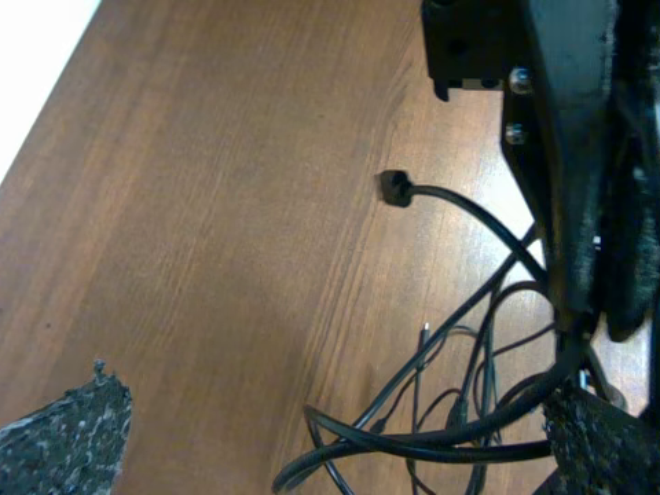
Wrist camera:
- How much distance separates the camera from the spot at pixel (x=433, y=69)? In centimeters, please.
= 14.5
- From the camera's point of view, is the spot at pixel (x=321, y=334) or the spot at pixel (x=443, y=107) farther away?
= spot at pixel (x=443, y=107)
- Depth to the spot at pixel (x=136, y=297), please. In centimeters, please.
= 46.3
